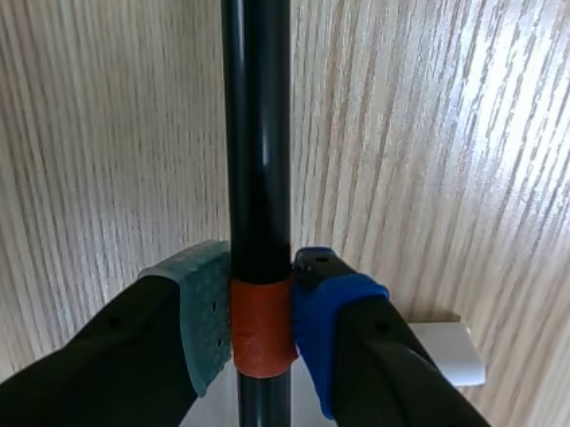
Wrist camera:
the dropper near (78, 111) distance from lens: can't see any dropper
point-to-point distance point (26, 153)–point (339, 394): 0.09 m
pixel of the white stand: (446, 353)
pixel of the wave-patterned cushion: wave-patterned cushion not found
farther from viewpoint point (507, 245) vs point (2, 63): point (507, 245)
